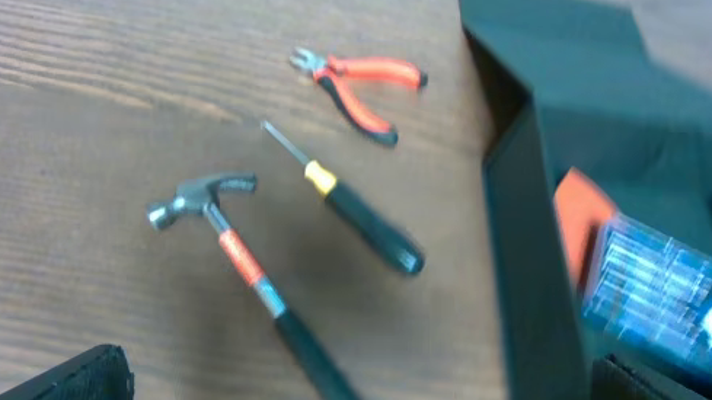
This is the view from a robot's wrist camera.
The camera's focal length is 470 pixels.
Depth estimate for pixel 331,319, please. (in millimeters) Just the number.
276
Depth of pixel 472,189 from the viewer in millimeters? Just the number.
343
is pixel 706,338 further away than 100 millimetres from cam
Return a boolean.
true
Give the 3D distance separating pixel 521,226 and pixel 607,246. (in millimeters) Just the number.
69
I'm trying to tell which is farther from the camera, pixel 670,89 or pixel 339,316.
pixel 670,89
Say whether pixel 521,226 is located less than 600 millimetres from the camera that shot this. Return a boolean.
true
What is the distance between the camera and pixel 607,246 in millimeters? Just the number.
302
